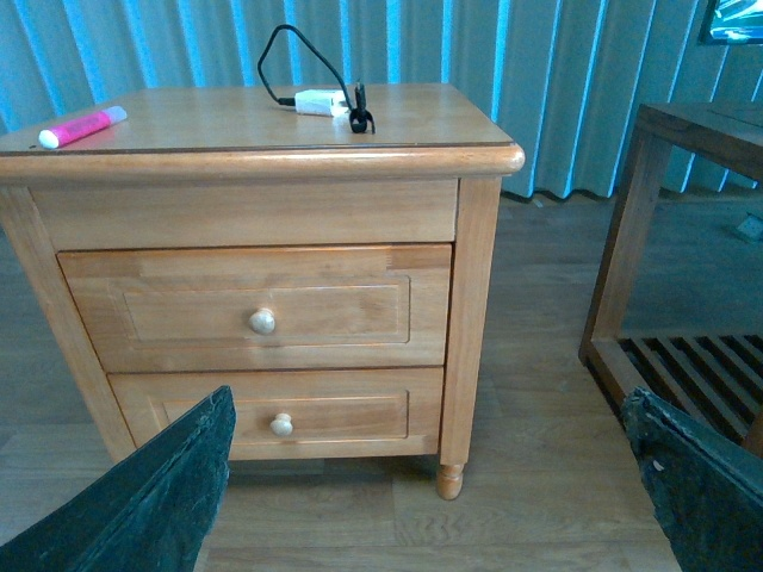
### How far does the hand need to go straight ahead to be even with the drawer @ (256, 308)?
Something like 32.5 cm.

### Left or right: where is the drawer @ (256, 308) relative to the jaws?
My answer: left.

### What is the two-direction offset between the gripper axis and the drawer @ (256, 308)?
You'd move 13.4 cm left and 18.1 cm down.

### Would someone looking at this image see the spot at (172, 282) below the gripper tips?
No.

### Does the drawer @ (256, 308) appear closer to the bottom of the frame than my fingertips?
No.

